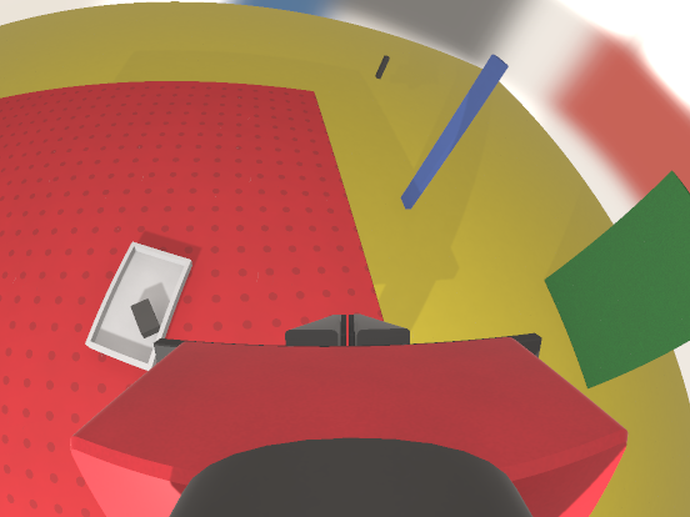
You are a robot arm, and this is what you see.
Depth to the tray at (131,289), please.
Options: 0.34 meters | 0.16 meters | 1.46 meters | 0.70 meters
0.34 meters

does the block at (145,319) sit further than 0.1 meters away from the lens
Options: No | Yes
Yes

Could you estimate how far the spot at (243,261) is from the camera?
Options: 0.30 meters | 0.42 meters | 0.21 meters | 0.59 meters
0.42 meters

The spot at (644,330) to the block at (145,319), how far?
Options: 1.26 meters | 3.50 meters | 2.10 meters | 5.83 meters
2.10 meters

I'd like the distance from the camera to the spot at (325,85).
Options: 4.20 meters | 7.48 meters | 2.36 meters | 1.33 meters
2.36 meters

